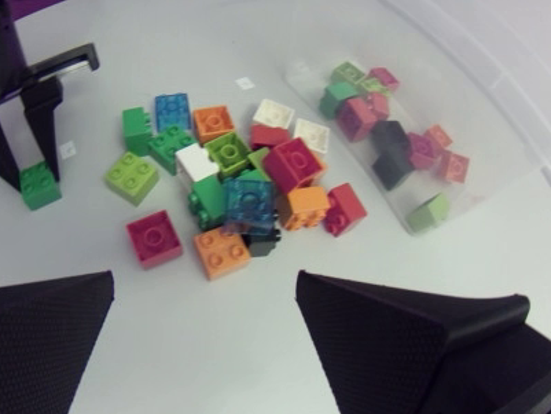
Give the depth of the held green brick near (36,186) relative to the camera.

That's 19.8 cm.

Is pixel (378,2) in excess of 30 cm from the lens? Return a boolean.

false

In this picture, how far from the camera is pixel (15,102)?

Approximately 25.1 cm.

